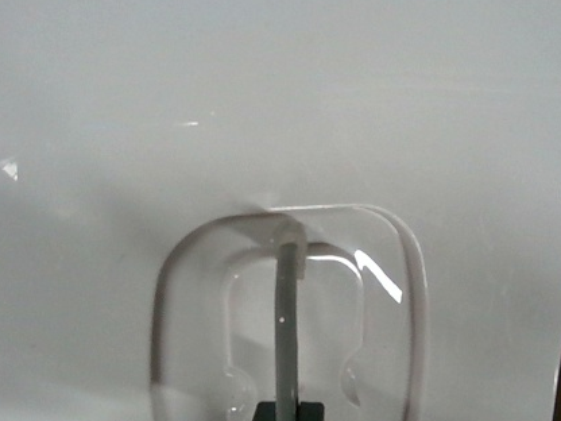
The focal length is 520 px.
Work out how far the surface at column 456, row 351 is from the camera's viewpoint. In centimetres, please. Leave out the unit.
19.4

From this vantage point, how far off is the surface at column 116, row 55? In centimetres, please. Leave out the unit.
15.2

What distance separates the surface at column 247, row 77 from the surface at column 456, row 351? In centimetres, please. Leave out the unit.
12.6

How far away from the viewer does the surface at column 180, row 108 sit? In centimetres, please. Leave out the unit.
15.7

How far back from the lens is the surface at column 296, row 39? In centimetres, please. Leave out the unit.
16.0

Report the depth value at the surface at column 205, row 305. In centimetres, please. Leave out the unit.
17.0

